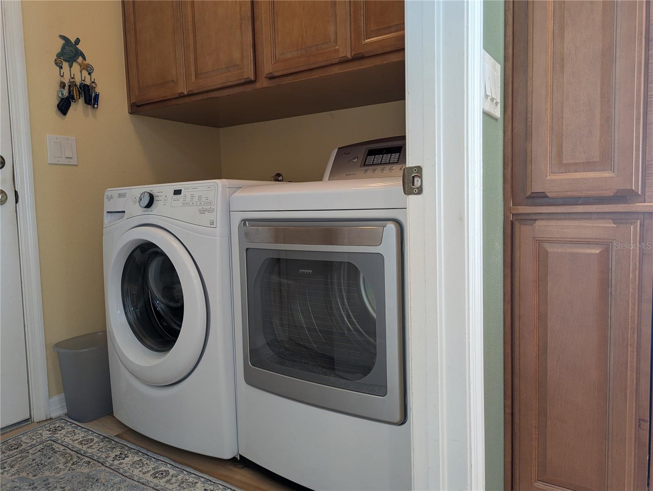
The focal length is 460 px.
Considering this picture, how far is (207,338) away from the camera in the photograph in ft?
5.01

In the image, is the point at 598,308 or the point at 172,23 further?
the point at 172,23

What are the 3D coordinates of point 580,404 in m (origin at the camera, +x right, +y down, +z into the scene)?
(0.62, 0.39, 1.12)

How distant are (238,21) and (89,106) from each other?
0.83 meters

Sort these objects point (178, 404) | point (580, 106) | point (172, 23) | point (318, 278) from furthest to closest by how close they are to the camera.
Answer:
point (172, 23) → point (178, 404) → point (318, 278) → point (580, 106)

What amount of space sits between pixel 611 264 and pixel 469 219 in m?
0.44

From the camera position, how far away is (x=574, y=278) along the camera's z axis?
1.11 metres

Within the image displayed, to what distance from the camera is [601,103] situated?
1054 mm

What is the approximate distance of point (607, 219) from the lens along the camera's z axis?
106 cm

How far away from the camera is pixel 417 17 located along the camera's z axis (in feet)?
2.91

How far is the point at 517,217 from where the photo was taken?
1.16m

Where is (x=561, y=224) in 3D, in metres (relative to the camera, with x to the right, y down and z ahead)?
(0.57, -0.05, 1.11)

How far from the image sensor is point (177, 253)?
1547 millimetres

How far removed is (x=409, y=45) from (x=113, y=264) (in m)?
1.39

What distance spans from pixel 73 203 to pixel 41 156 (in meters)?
0.24

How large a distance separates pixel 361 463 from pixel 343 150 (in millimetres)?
1183

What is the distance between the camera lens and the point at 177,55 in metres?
2.04

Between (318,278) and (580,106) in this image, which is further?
(318,278)

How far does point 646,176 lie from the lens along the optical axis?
102 cm

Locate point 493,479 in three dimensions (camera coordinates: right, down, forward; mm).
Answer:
(409, 575, 1119)

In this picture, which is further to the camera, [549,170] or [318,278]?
[318,278]

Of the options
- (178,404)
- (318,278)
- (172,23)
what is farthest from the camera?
(172,23)

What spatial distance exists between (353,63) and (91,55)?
50.9 inches
